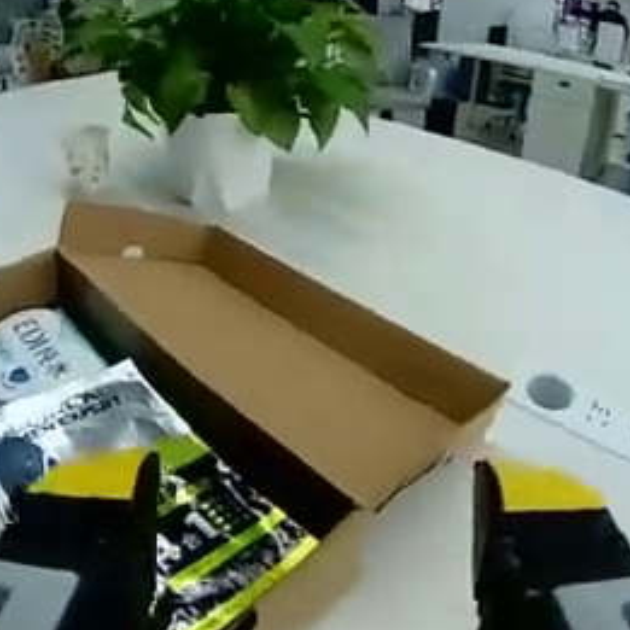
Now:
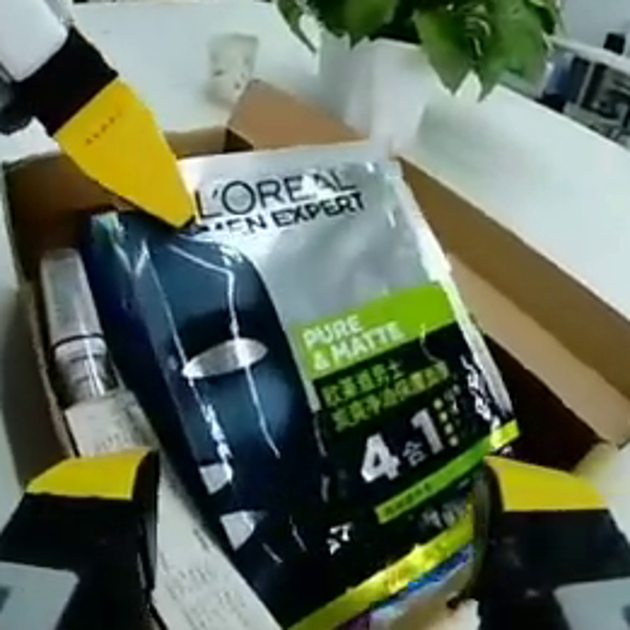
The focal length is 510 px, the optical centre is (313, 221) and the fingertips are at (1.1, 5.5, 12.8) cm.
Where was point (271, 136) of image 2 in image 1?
[96, 248]
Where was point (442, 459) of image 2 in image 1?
[218, 542]
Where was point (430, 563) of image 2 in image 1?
[229, 617]
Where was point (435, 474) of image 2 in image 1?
[212, 553]
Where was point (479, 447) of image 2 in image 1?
[253, 530]
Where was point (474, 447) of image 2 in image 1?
[248, 530]
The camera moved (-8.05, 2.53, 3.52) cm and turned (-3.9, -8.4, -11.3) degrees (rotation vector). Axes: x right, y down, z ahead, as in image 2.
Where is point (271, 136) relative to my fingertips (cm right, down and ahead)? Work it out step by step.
In image 1: (96, 248)
Lens distortion: too large to triangulate
Depth by eye ≈ 36.1 cm
Right of the camera = (x - centre x) * depth / focal length = (271 - 313) * 36.1 / 510 = -3.0 cm
Down from the camera = (y - centre y) * depth / focal length = (136 - 221) * 36.1 / 510 = -6.0 cm
Offset = (right, down, depth) - fingertips = (-3.0, -6.0, 36.1) - (1.1, 5.5, 12.8) = (-4.1, -11.5, 23.3) cm
Would the fingertips close on that exact spot? no
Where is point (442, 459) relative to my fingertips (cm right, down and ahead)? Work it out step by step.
In image 1: (218, 542)
Lens distortion: too large to triangulate
Depth by eye ≈ 15.3 cm
Right of the camera ≈ 4.3 cm
Down from the camera ≈ 8.0 cm
Offset = (right, down, depth) - fingertips = (4.3, 8.0, 15.3) - (1.1, 5.5, 12.8) = (3.2, 2.5, 2.5) cm
Would the fingertips close on that exact spot? no
